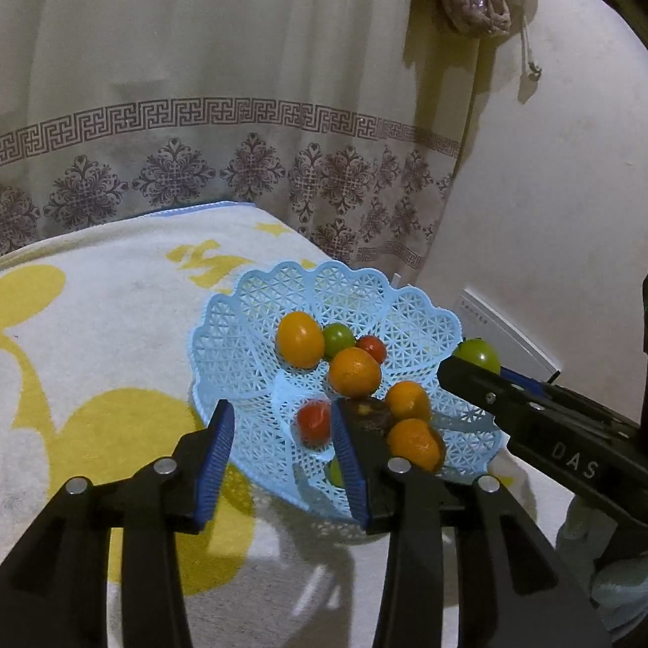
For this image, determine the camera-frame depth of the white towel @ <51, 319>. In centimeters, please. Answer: 24.6 cm
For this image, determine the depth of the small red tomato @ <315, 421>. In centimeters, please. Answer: 18.2 cm
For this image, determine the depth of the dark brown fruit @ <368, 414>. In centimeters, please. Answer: 18.4 cm
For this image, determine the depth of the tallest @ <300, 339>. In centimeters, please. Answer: 22.3 cm
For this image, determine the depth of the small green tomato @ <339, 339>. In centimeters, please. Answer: 23.7 cm
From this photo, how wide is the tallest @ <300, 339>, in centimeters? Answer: 3.6 cm
